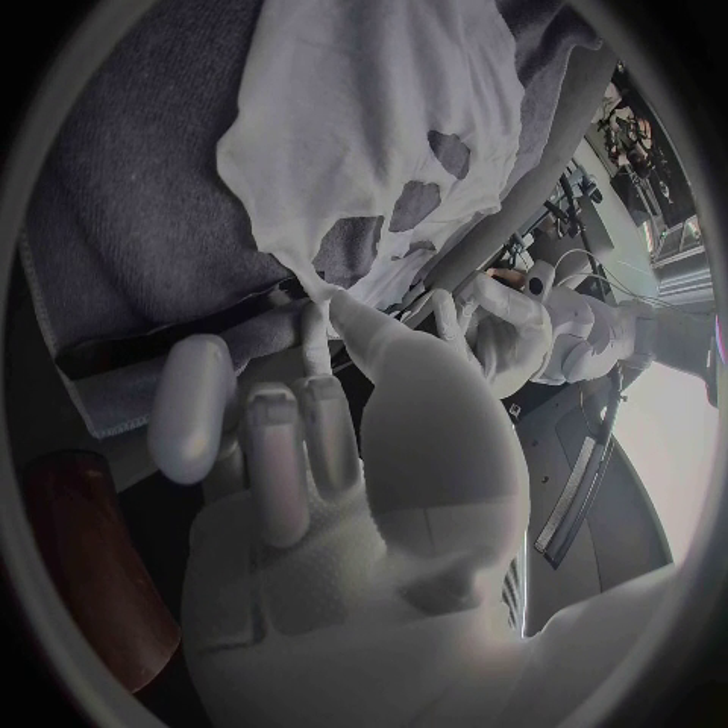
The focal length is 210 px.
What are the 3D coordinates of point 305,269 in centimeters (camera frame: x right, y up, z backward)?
(-2.6, 3.7, -9.5)

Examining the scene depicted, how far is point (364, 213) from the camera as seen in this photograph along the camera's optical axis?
86 millimetres

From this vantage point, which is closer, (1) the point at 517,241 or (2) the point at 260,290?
(2) the point at 260,290

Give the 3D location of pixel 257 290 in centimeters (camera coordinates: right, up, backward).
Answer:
(-4.6, 2.7, -8.5)

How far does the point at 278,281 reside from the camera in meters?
0.091

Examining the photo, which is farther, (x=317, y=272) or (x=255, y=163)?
(x=317, y=272)

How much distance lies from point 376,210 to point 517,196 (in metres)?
0.306

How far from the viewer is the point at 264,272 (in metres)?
0.081

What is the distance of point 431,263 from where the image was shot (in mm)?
224

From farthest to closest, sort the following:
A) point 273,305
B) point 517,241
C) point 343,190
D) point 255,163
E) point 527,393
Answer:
point 527,393 → point 517,241 → point 273,305 → point 343,190 → point 255,163

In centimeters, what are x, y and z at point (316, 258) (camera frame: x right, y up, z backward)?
(-2.1, 4.3, -9.8)

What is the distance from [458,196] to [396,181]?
0.086 metres

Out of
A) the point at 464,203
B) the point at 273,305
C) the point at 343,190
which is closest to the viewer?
the point at 343,190

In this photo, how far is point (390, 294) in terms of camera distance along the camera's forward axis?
19.8cm

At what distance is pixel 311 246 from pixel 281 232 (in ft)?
0.061

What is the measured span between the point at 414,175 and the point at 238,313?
0.334ft

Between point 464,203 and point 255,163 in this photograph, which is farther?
point 464,203

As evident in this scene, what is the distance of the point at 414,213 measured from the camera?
11.7cm

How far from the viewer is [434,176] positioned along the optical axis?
3.67 inches

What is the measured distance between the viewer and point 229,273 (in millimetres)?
68

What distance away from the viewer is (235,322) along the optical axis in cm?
8.6

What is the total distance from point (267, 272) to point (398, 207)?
3.01 inches

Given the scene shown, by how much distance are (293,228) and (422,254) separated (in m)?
0.149
